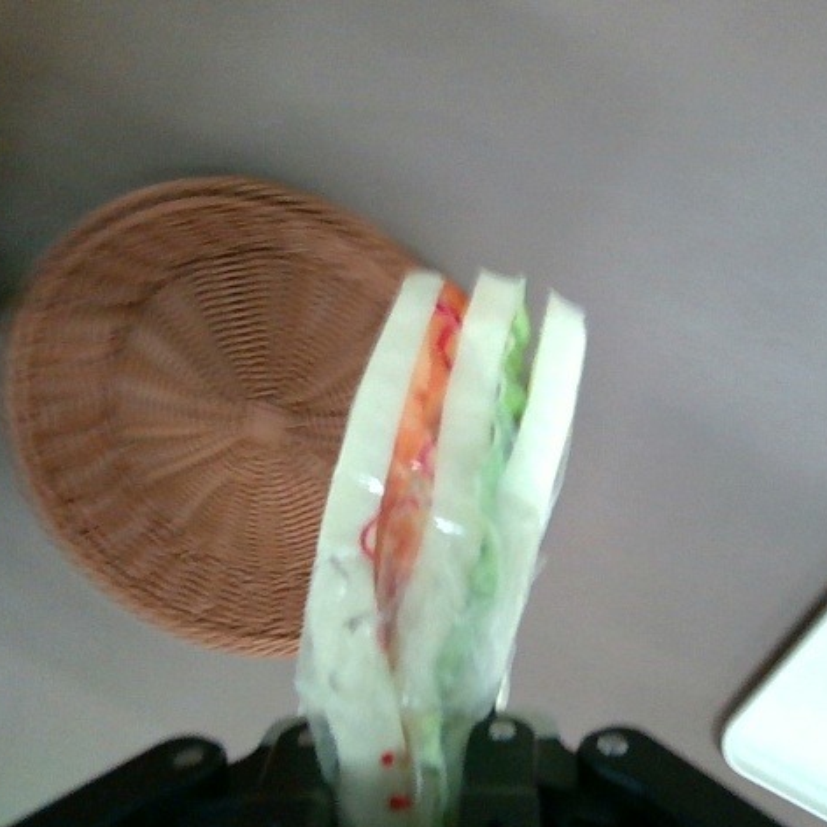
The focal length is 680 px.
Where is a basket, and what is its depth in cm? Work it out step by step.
Pixel: (191, 337)
Edge pixels: (119, 600), (248, 181)
Span in the image = √((248 - 119)² + (600 - 181)²) = 438 px
True span ≈ 27.0 cm
Depth = focal length × true span / span in the image = 680 × 27.0 / 438 = 41.9 cm
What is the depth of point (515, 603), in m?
0.126
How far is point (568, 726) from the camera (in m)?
0.507
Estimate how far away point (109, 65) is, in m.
0.403
